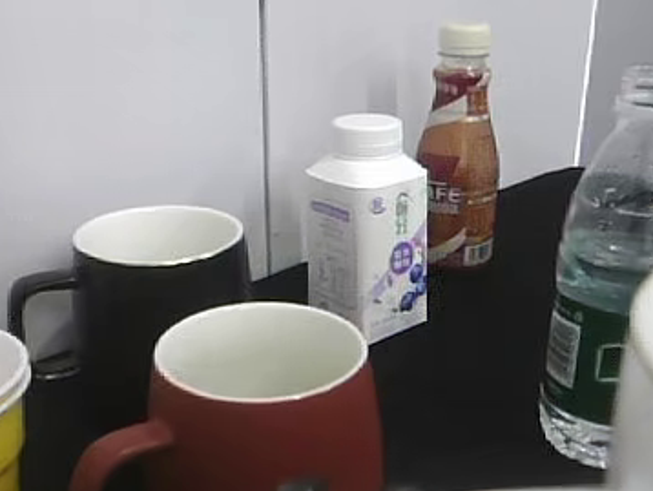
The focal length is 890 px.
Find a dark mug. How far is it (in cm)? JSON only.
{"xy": [155, 283], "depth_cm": 39.0}
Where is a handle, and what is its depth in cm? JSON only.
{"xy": [119, 448], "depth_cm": 28.8}
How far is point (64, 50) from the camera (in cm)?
45.4
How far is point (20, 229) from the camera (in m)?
0.46
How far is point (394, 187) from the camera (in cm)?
48.7
